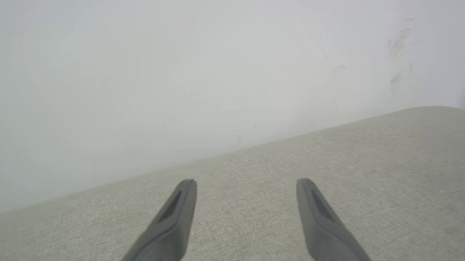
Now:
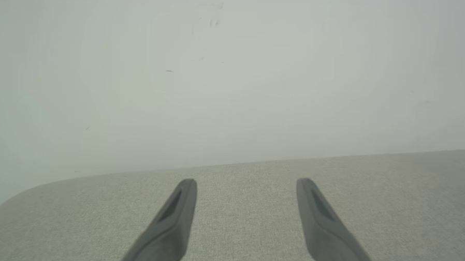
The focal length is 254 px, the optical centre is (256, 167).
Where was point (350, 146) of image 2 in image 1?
[268, 128]
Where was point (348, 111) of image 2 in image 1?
[258, 86]
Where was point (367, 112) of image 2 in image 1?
[280, 85]
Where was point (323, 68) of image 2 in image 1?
[216, 31]
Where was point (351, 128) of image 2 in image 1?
[266, 106]
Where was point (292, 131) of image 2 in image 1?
[193, 120]
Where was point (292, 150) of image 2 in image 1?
[199, 144]
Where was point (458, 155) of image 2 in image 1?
[387, 121]
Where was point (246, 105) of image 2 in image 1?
[117, 92]
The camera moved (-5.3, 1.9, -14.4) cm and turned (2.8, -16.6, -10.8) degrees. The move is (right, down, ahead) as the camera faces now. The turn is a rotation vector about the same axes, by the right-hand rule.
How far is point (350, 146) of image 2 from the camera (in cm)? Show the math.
Same point in image 1: (268, 128)
Lens distortion: small
Without the rotation = (268, 128) rotated by (-2.8, 16.6, 10.8) degrees = (351, 149)
Parallax in y = 149 - 146 = 3 px, too small to triangulate
Estimated depth: about 68.8 cm
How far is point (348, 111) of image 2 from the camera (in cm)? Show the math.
Same point in image 1: (258, 86)
Lens distortion: small
Without the rotation = (258, 86) rotated by (-2.8, 16.6, 10.8) degrees = (348, 105)
Parallax in y = 105 - 111 = -6 px, too small to triangulate
Estimated depth: about 64.4 cm
